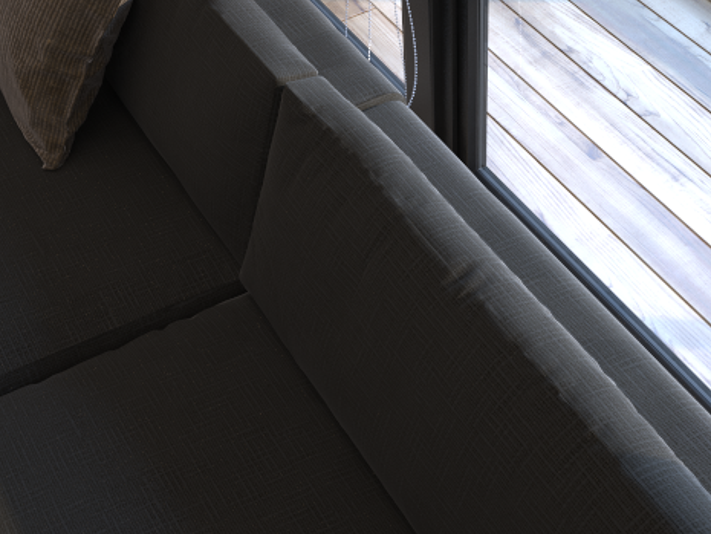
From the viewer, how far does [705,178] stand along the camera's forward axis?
2012mm

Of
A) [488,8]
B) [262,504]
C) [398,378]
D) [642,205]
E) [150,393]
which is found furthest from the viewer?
[488,8]

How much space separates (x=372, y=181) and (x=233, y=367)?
0.38 metres

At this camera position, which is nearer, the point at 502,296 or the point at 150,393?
the point at 502,296

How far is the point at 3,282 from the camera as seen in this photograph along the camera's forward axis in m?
2.08

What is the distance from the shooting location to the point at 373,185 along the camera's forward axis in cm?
173

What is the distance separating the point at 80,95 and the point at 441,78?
2.34 feet

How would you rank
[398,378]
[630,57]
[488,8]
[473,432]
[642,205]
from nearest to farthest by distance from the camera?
[473,432] → [398,378] → [630,57] → [642,205] → [488,8]

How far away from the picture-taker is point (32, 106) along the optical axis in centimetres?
223

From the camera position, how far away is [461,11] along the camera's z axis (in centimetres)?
244

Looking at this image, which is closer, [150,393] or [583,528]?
[583,528]

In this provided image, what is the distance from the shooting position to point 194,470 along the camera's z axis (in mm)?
1802

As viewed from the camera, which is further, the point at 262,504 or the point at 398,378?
the point at 262,504

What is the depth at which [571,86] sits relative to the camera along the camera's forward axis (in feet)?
7.37

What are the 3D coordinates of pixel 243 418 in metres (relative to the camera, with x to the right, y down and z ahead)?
(-0.15, 0.21, 1.87)

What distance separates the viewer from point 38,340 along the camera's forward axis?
202 cm

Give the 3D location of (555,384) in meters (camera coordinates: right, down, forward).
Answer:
(0.21, 0.13, 1.49)

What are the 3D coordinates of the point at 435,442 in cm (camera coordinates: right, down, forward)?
(9, 21, 161)

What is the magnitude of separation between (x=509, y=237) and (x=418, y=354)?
0.80 ft

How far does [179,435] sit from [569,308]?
0.55 meters

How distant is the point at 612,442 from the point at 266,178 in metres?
0.69

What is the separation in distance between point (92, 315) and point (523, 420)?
0.81 meters

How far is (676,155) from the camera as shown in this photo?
80.9 inches
